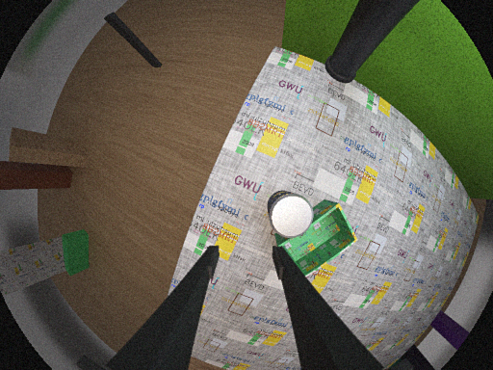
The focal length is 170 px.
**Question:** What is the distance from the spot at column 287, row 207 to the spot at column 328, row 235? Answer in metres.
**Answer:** 0.19 m.

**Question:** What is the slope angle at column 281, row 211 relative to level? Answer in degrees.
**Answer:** 0 deg.

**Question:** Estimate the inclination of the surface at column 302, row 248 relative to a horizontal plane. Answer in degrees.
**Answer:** 0 deg.

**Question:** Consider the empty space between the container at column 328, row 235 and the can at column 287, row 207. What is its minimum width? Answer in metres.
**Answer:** 0.01 m.

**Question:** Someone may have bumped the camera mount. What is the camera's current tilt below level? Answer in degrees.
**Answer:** 84 deg.

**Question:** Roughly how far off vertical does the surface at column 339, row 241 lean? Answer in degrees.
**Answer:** 0 deg.

